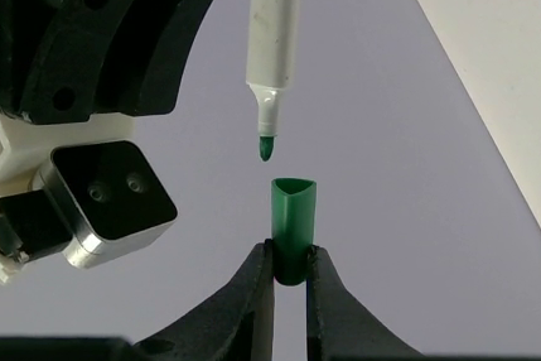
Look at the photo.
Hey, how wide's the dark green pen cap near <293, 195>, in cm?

1.1

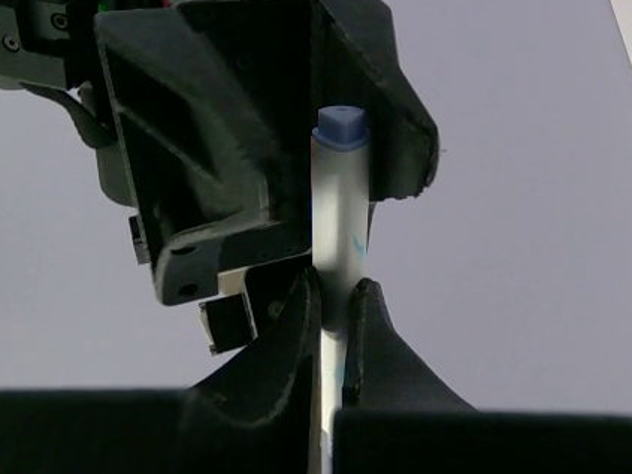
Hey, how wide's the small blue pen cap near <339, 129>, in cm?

1.1

